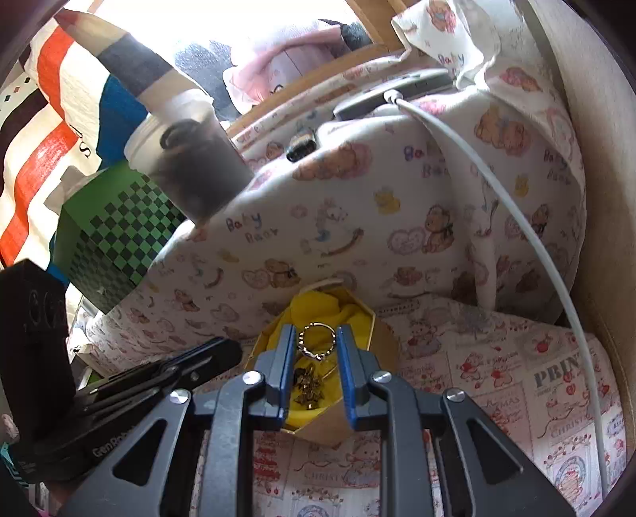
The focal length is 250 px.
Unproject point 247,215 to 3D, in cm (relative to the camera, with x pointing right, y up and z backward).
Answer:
(-4.8, 3.7, -16.3)

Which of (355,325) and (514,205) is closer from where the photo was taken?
(514,205)

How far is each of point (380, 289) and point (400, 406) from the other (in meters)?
0.146

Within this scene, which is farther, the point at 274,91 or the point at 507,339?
the point at 274,91

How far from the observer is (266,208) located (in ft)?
0.515

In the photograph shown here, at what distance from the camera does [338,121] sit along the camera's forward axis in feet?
0.519

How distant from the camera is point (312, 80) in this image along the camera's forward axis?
217 mm

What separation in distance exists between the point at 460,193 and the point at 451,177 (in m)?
0.011

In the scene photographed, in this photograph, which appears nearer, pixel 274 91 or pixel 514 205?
pixel 514 205

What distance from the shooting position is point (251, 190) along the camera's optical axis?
0.545 ft

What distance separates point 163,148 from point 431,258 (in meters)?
0.230

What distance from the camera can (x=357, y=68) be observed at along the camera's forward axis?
0.176 m

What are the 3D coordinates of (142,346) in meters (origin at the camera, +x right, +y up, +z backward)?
(-0.346, -0.155, -0.376)

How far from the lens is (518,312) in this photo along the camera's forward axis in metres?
0.197

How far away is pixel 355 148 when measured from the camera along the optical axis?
12.7 cm

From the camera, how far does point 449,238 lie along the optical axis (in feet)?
0.528

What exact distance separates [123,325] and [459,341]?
0.496 meters
